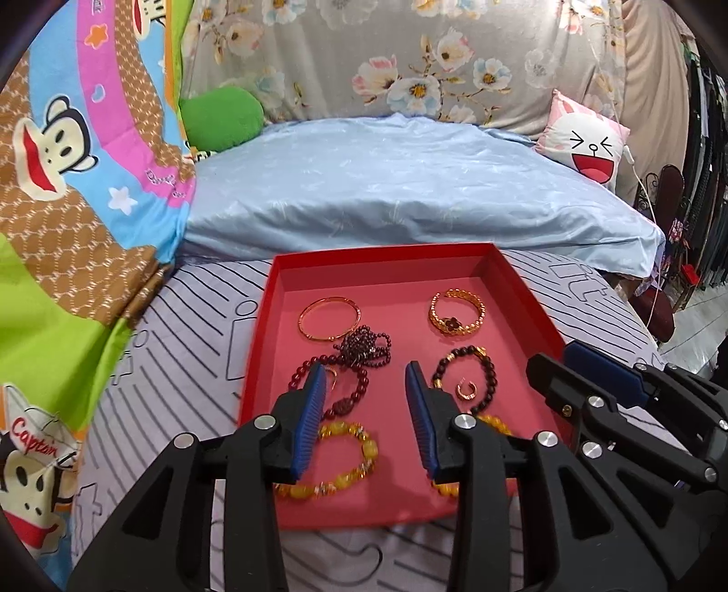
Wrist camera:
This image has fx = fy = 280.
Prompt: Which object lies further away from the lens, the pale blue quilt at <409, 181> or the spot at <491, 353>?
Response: the pale blue quilt at <409, 181>

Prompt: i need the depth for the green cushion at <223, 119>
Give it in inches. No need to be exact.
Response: 29 in

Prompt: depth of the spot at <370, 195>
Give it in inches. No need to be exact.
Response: 16 in

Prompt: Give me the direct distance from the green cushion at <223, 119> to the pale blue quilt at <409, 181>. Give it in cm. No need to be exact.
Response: 75 cm

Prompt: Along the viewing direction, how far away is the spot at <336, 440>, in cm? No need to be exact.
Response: 18 cm

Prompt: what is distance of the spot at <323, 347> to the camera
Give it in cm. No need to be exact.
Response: 25 cm

